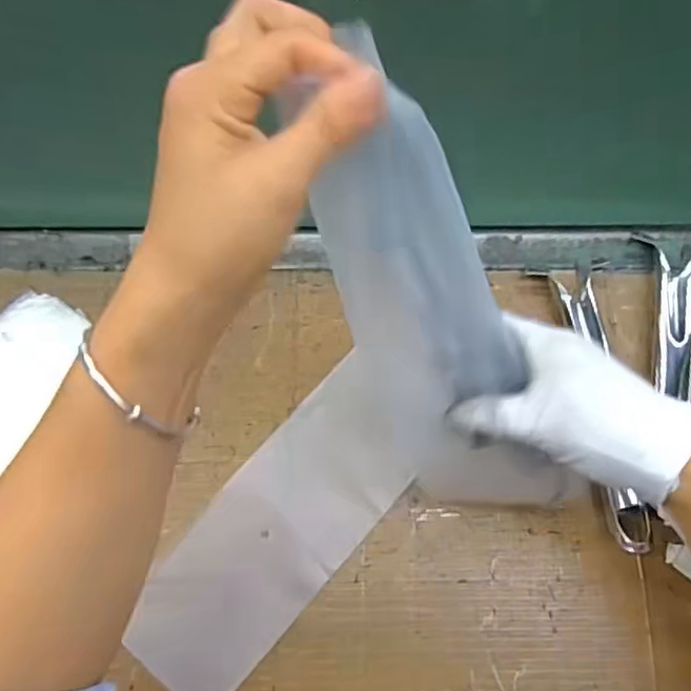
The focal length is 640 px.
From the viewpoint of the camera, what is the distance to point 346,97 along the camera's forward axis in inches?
9.52

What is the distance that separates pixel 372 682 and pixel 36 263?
15.60 inches

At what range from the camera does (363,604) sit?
0.419 m

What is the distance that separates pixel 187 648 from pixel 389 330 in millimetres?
252

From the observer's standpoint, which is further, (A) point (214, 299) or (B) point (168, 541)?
(B) point (168, 541)

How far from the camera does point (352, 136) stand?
25.1cm

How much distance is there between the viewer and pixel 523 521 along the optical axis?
0.427m

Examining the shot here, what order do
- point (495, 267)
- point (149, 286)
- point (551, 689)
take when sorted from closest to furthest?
point (149, 286) < point (551, 689) < point (495, 267)

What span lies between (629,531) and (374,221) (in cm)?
28.2

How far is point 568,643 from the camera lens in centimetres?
39.8

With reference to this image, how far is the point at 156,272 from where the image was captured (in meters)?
0.250

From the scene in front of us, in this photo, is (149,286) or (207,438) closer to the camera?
(149,286)

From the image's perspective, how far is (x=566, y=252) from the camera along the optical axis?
492mm

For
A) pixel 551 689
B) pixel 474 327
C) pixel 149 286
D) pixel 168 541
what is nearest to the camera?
pixel 149 286

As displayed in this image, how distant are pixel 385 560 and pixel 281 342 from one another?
0.177 m

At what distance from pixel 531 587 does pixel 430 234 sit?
257 mm

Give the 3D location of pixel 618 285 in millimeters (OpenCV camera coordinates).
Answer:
(214, -47, 484)

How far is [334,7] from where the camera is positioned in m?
0.628

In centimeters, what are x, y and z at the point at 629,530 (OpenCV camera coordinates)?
(19.2, 12.5, 41.2)

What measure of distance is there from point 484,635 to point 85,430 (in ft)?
0.928

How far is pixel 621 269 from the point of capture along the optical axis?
0.491m

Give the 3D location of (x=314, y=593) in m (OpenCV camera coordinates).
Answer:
(-0.019, 0.164, 0.421)

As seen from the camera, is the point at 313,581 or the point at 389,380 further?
the point at 313,581
